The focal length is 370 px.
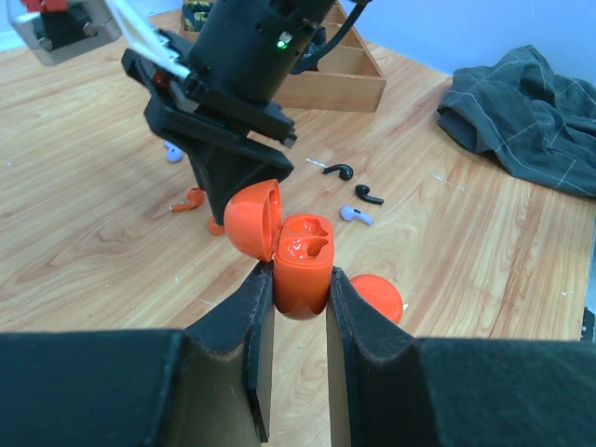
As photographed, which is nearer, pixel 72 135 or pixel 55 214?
pixel 55 214

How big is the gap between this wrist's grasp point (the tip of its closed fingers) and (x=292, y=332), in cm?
13.5

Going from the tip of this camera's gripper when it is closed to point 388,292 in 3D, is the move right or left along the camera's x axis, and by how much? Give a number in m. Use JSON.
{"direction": "right", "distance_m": 0.067}

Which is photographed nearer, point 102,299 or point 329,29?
point 102,299

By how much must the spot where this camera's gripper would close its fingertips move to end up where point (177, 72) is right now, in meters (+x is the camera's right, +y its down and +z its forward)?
(-0.066, -0.100, 0.041)

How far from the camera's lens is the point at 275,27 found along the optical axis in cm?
19.6

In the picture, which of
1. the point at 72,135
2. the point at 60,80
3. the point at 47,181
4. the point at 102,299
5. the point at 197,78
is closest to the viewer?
the point at 197,78

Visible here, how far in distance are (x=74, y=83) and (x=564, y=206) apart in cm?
60.8

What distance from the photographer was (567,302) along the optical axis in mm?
332

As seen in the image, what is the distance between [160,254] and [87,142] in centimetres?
17.0

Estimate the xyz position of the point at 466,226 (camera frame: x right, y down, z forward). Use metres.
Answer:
(0.170, 0.000, 0.379)

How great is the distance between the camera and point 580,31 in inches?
22.46

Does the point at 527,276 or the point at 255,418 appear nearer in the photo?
the point at 255,418

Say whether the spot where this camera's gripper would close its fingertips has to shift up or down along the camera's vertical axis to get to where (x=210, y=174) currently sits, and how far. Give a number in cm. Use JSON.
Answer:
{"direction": "up", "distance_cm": 5.3}

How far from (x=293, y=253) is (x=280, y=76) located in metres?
0.140

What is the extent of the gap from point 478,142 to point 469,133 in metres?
0.019

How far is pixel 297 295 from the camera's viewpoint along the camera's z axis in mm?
119

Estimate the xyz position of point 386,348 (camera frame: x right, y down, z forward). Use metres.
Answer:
(0.016, 0.023, 0.068)

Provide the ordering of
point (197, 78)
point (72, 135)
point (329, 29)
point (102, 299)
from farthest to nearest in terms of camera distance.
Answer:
1. point (329, 29)
2. point (72, 135)
3. point (102, 299)
4. point (197, 78)

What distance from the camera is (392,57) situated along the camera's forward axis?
64.5cm

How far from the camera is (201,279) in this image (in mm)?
287

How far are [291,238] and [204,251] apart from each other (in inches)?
7.71

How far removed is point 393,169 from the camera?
1.390ft

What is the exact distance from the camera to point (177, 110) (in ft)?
0.620

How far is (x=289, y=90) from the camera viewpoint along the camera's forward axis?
1.498ft

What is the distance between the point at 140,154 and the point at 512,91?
44.5cm

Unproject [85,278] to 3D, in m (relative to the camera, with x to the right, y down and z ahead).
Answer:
(-0.165, 0.039, 0.271)
